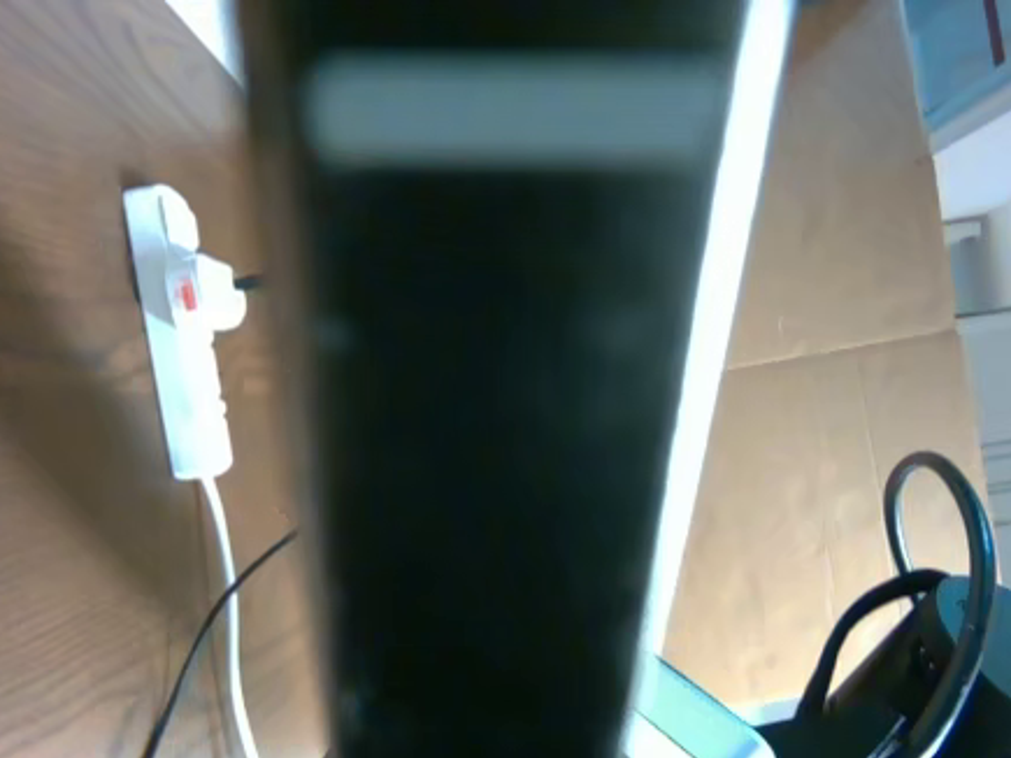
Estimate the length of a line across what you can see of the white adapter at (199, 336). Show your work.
Physical size ≈ 20.6 cm
Opposite edges: (171, 188), (224, 469)
Apparent size = √((224 - 171)² + (469 - 188)²) = 286 px
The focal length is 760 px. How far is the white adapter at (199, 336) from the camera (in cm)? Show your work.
Depth = focal length × physical size / apparent size = 760 × 20.6 / 286 = 54.7 cm
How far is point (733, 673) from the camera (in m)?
0.928
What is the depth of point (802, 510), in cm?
91.7
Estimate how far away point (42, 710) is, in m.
0.356
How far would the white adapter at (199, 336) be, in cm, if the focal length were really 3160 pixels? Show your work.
Depth = focal length × physical size / apparent size = 3160 × 20.6 / 286 = 227.6 cm
